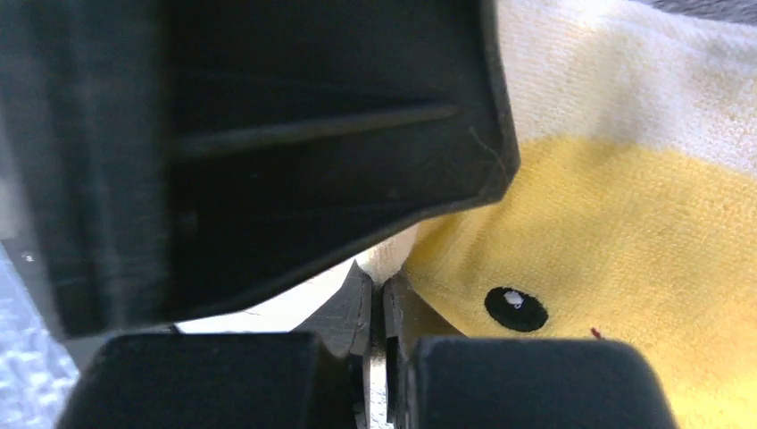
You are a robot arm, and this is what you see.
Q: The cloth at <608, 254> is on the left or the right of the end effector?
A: Right.
